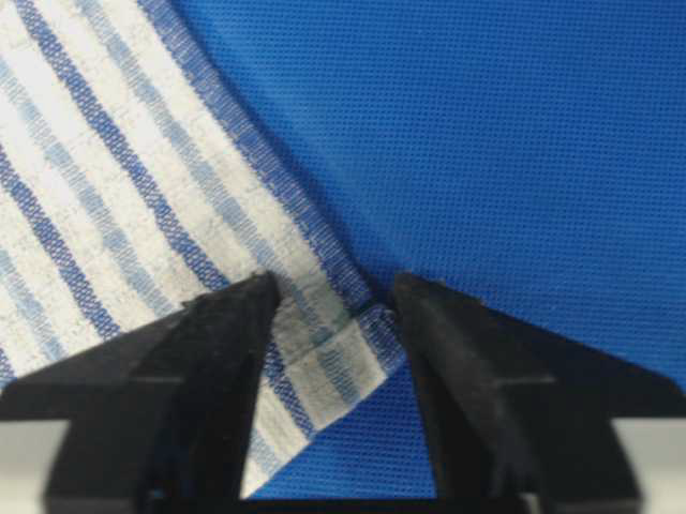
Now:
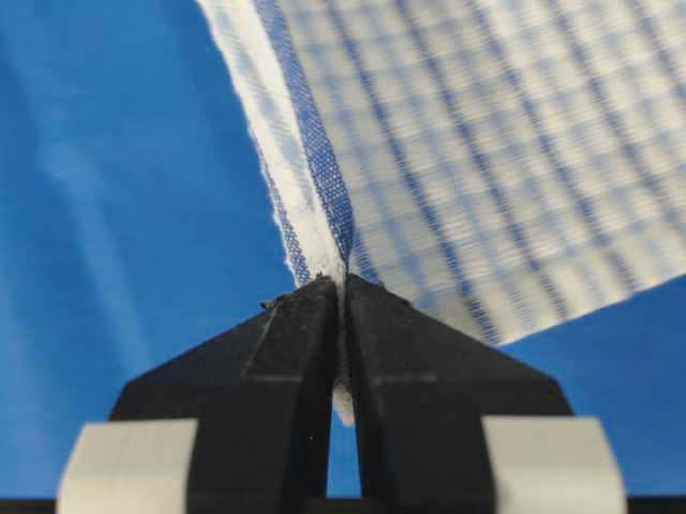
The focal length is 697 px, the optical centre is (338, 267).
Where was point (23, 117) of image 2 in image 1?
out of view
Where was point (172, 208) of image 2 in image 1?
out of view
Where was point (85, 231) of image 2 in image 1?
out of view
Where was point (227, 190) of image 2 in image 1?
out of view
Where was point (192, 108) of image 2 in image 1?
out of view
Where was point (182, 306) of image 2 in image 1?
out of view
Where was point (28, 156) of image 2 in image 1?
out of view
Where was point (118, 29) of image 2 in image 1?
out of view
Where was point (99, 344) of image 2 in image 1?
out of view
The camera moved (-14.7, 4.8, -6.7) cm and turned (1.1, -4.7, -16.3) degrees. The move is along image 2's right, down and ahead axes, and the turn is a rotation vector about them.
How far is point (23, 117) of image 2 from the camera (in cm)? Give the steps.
Same point in image 1: out of view, so can't triangulate
Depth ≈ 26.9 cm
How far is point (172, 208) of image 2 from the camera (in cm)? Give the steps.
Same point in image 1: out of view, so can't triangulate
Depth ≈ 25.6 cm
